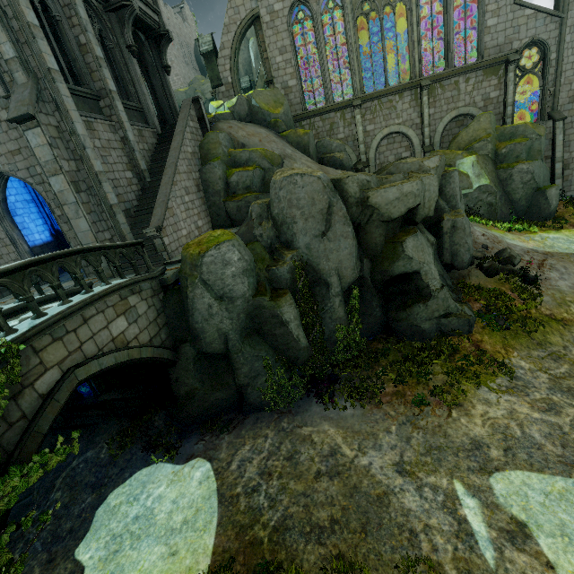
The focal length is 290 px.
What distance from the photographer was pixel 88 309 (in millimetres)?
7129

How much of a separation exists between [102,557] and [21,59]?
15.7 metres

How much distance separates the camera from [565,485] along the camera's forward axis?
22.9 ft

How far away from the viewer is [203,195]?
52.1 ft

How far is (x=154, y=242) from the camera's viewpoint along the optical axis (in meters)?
11.6

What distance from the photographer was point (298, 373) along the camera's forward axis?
12914 millimetres

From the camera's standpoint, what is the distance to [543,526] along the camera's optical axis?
20.9 ft

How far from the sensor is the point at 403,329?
12609 mm

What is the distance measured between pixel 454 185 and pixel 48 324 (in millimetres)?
16560

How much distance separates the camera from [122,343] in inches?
315

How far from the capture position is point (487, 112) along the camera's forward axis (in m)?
20.1

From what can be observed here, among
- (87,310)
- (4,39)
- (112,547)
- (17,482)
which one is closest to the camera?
(17,482)

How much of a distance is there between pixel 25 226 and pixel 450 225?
21.8m

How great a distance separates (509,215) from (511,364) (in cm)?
1314

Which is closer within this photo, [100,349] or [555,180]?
[100,349]

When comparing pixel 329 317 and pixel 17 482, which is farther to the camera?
pixel 329 317

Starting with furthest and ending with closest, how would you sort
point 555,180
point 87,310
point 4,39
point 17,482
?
point 555,180 > point 4,39 > point 87,310 > point 17,482

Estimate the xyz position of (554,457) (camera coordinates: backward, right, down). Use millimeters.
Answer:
(-7602, 7091, 4525)

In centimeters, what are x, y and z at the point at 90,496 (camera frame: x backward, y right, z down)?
(-993, -681, 725)

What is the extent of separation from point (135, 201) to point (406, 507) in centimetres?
1572

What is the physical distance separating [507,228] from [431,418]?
590 inches

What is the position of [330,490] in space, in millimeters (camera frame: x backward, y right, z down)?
(-8039, 1218, 5690)

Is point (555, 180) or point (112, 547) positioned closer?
point (112, 547)
